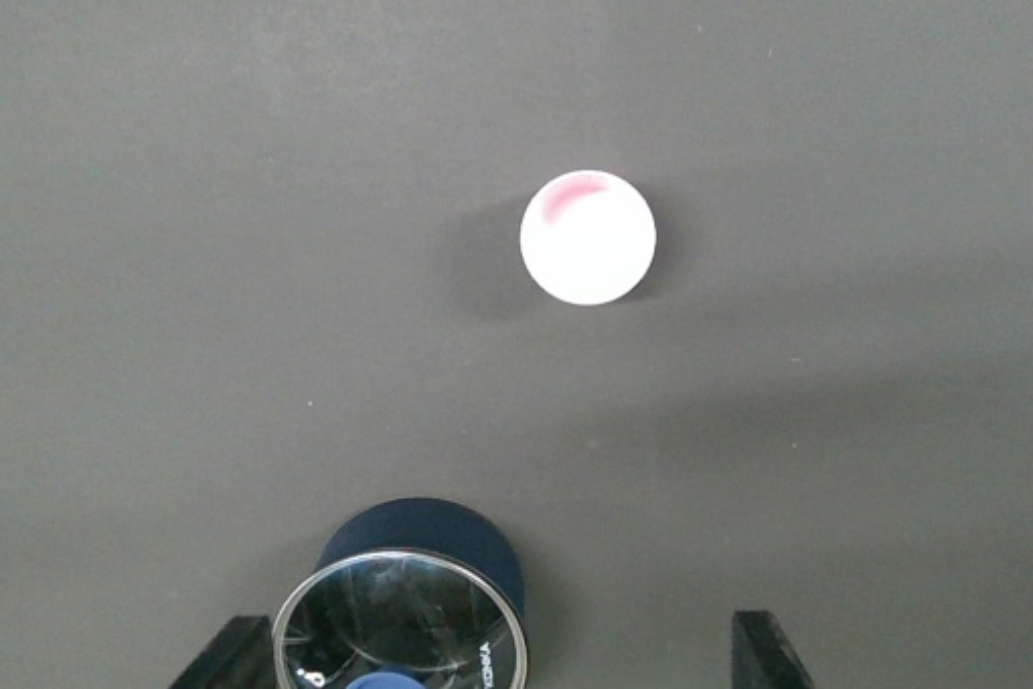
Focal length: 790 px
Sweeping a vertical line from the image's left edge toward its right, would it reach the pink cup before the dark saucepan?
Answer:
no
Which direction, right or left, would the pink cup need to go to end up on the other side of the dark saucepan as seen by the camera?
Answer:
left
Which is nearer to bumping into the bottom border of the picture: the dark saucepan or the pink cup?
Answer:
the dark saucepan
